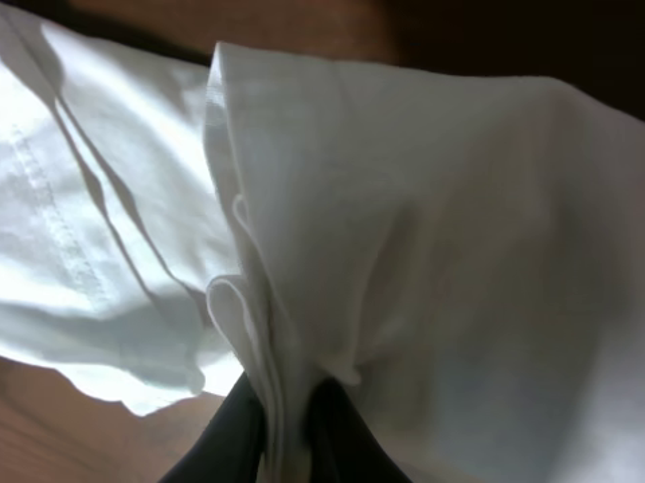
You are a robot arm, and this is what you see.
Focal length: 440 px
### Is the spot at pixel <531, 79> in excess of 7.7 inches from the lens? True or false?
false

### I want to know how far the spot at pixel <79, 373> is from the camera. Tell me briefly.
Looks like 6.1 inches.

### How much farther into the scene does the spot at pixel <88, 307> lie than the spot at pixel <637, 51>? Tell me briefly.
That's about 0.9 inches.

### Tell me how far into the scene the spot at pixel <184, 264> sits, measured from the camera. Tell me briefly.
The spot at pixel <184, 264> sits about 5.9 inches away.

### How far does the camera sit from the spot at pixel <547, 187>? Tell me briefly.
It's about 5.4 inches away.

